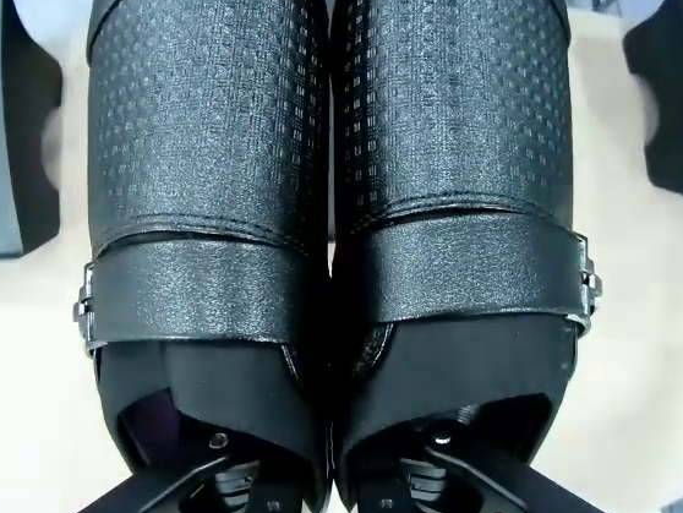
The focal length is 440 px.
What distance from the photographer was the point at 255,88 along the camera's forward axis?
9.3 cm

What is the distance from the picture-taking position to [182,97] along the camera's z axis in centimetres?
9.0

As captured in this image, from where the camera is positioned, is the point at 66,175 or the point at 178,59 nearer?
the point at 178,59

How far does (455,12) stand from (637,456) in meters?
0.528

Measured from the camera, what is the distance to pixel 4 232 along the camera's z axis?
0.278 m

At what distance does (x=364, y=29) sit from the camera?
0.099m

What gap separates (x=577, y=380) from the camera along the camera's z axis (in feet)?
1.267

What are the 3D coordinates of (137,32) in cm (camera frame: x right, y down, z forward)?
(-4.9, -5.5, 9.1)

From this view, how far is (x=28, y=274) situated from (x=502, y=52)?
423 millimetres

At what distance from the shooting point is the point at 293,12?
9.7cm

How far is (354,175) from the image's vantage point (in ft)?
0.348

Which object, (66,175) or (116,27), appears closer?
(116,27)

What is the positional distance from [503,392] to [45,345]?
413 mm

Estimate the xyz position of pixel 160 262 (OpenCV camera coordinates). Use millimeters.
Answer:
(-37, 1, 87)

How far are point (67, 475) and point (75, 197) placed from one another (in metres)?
0.284

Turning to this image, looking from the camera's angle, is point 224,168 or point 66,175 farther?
point 66,175

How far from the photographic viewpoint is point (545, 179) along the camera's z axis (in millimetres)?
97

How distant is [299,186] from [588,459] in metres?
0.466

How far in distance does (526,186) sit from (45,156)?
16.06 inches

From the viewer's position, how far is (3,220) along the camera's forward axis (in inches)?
10.87

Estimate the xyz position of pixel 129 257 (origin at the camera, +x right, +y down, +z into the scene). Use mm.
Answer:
(-46, 0, 89)
